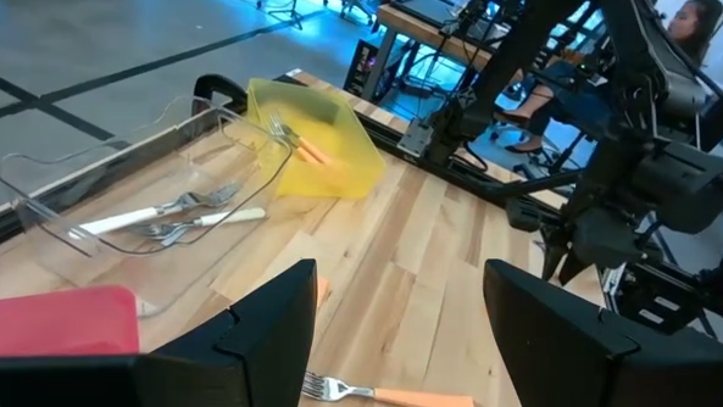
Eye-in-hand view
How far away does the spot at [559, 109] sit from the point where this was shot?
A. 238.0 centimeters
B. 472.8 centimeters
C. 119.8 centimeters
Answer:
A. 238.0 centimeters
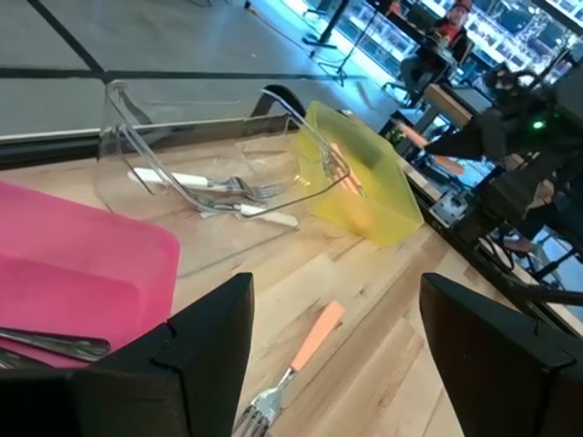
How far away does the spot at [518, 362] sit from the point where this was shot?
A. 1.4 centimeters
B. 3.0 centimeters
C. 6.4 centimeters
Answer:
C. 6.4 centimeters
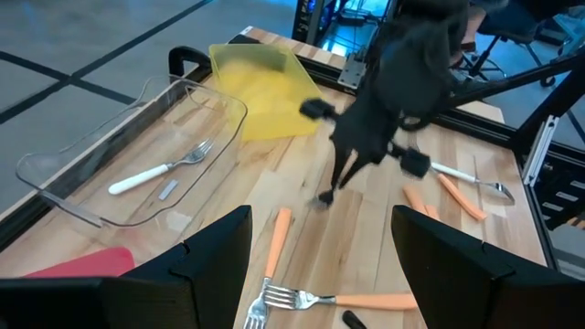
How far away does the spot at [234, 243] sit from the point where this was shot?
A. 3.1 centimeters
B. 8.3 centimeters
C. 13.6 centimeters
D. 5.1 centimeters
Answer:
B. 8.3 centimeters
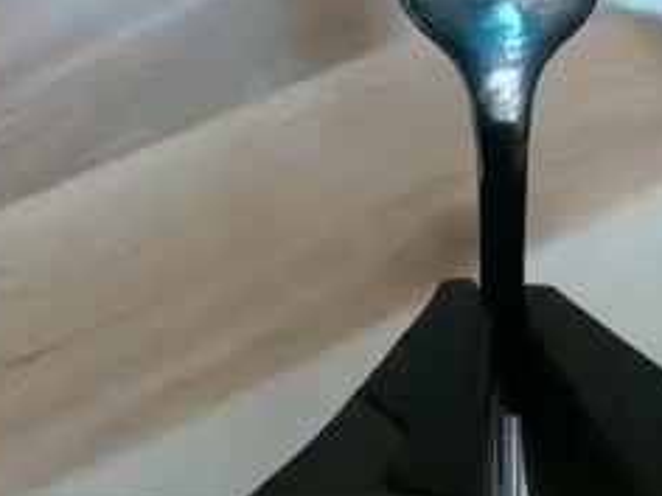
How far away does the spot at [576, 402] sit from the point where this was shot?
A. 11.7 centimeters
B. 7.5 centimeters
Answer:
B. 7.5 centimeters
